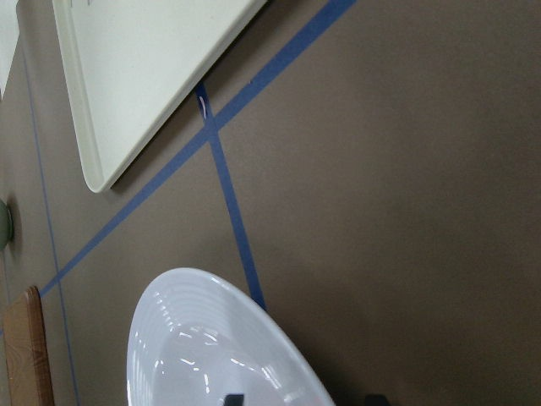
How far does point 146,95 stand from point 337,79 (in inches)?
7.16

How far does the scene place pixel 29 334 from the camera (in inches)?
23.79

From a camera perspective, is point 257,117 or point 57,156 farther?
point 57,156

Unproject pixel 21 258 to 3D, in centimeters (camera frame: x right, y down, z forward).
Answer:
(-44.3, 10.0, 69.1)

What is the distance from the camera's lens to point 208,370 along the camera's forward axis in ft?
0.74

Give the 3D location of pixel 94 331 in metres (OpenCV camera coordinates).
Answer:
(-0.194, 0.142, 0.426)

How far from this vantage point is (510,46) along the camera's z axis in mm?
122

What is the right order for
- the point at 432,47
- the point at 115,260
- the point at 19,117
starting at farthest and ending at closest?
1. the point at 19,117
2. the point at 115,260
3. the point at 432,47

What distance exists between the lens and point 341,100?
17.0 cm

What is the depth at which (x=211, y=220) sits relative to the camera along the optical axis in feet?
0.81

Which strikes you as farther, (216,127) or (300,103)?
(216,127)

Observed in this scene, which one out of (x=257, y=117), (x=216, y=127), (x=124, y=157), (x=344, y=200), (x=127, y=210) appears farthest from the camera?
(x=127, y=210)

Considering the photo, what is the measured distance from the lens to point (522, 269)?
0.12 m

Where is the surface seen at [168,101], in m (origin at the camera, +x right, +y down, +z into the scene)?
(-0.066, -0.064, 0.250)

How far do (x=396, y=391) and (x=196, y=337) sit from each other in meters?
0.12

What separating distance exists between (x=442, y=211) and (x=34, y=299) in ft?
2.14

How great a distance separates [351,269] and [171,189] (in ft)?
0.53

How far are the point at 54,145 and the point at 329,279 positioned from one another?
1.494 ft

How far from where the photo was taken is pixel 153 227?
1.011 ft

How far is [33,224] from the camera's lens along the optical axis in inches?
24.09

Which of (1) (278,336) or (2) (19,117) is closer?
(1) (278,336)

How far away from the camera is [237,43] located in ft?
0.72

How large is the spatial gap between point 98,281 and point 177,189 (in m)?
0.20
